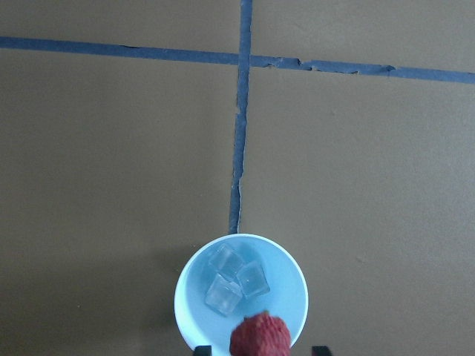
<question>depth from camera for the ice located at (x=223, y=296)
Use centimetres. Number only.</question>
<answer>26.4</answer>
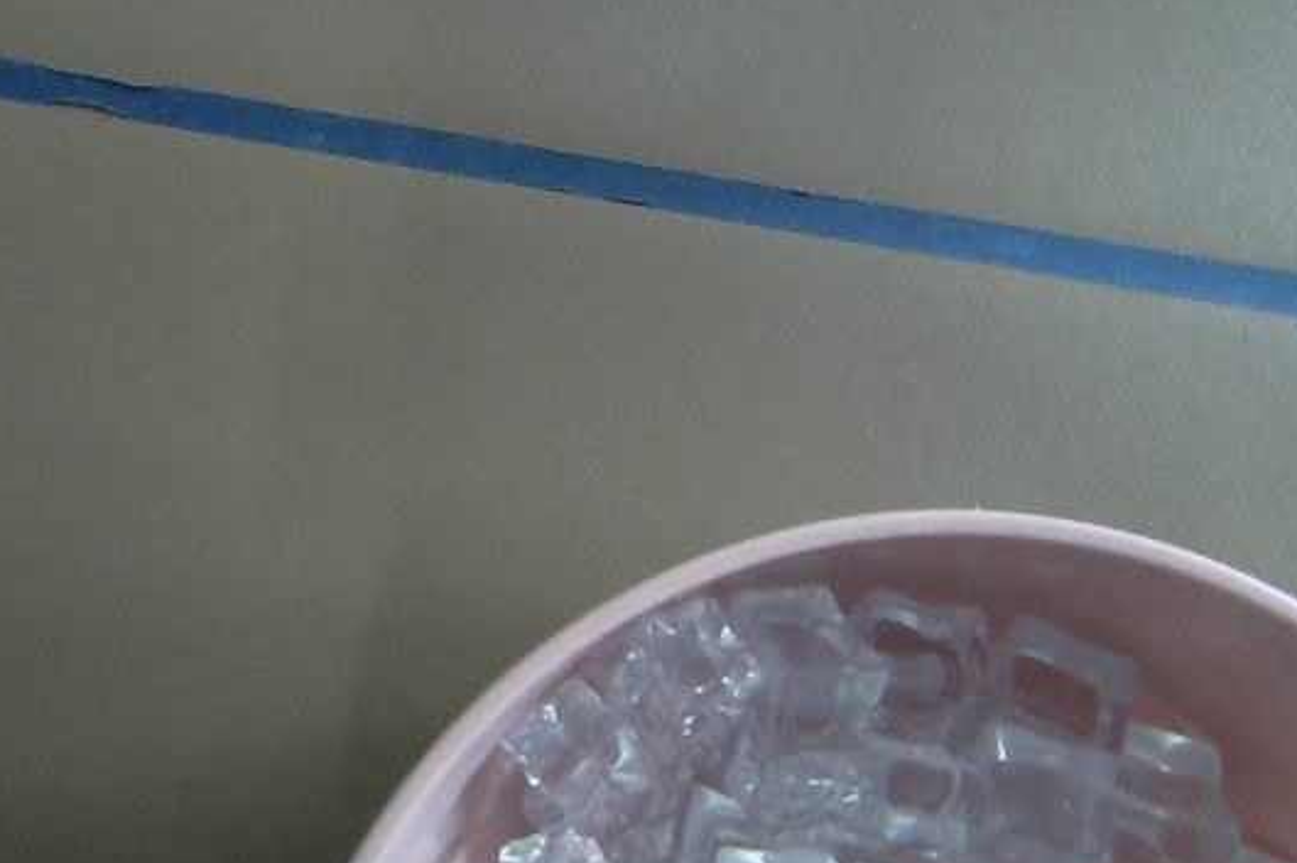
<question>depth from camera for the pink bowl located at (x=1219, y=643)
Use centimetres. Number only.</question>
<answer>18.4</answer>
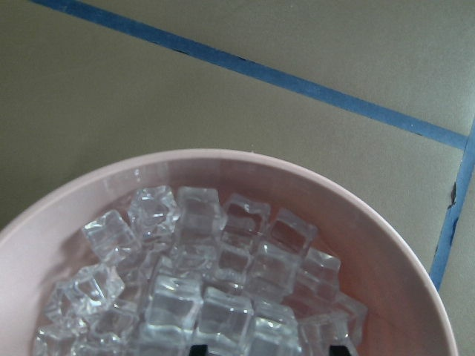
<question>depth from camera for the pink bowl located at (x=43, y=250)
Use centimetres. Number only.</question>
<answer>15.2</answer>
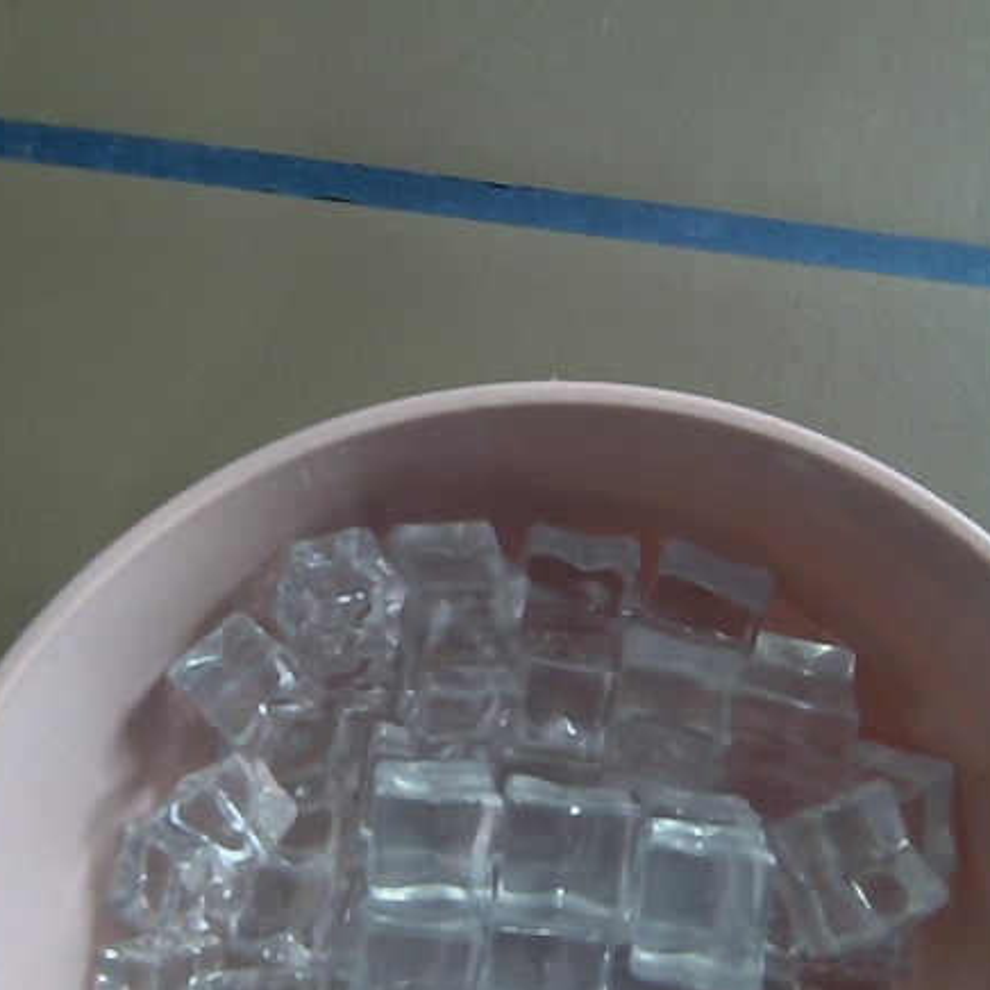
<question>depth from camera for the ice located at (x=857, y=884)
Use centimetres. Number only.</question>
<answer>19.4</answer>
